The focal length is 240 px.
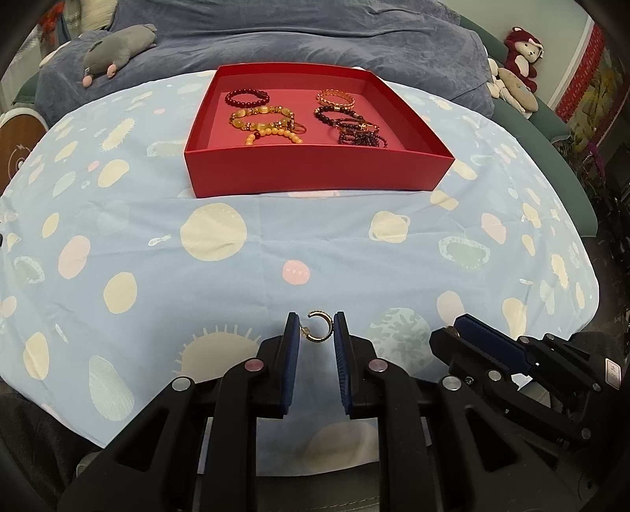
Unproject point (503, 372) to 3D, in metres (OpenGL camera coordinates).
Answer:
(0.087, -0.054, -0.078)

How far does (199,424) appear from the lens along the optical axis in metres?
0.060

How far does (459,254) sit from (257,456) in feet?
0.759

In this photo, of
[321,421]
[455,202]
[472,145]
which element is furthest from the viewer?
[472,145]

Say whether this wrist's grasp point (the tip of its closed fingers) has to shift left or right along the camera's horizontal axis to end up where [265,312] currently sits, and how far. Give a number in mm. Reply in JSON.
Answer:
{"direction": "left", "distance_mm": 32}

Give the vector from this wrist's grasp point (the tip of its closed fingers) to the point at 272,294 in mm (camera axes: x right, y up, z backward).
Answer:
(-28, 9, -28)

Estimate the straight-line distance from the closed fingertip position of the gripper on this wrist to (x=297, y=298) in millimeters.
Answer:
32

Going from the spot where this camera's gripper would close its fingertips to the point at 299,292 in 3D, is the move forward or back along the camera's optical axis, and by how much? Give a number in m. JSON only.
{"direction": "forward", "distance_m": 0.032}

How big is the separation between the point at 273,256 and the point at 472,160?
1.132 ft

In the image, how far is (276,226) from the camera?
0.184 metres

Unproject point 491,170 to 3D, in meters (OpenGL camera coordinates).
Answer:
(0.289, 0.140, -0.303)

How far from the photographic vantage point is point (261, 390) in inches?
2.78

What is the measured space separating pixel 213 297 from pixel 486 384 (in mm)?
163

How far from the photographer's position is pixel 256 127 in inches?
9.51

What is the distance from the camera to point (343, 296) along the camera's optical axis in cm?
16.5

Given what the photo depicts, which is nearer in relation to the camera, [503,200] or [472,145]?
[503,200]

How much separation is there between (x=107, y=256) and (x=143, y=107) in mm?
285

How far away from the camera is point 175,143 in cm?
21.8

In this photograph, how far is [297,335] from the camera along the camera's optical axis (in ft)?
0.361

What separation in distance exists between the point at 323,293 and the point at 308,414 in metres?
0.081

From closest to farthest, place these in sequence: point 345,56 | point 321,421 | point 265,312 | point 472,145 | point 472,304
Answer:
point 321,421 → point 265,312 → point 472,304 → point 472,145 → point 345,56

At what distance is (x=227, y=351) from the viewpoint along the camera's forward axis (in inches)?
5.29

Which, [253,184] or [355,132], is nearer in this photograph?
[253,184]

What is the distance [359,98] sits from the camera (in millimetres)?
331

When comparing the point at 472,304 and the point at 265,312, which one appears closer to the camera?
the point at 265,312

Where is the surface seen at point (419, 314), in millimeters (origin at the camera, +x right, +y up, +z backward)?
(78, -44, -167)

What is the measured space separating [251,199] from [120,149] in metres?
0.210
